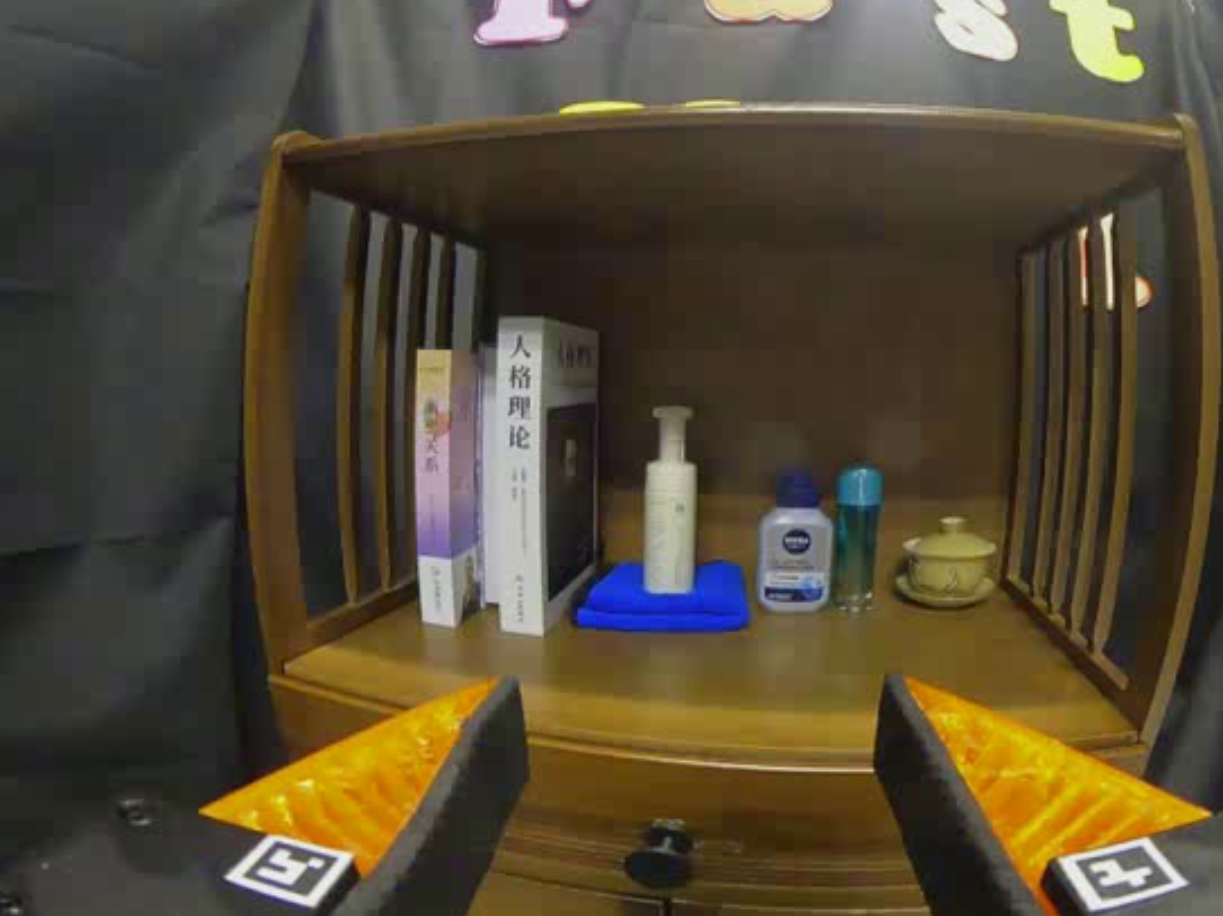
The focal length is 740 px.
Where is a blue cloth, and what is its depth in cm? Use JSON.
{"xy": [619, 608], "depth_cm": 54.9}
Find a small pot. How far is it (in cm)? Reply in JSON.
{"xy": [948, 556], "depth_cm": 58.2}
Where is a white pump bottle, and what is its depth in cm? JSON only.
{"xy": [669, 477], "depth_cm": 61.4}
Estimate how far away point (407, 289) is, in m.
0.585
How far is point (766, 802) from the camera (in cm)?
34.1
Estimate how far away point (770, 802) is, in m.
0.341
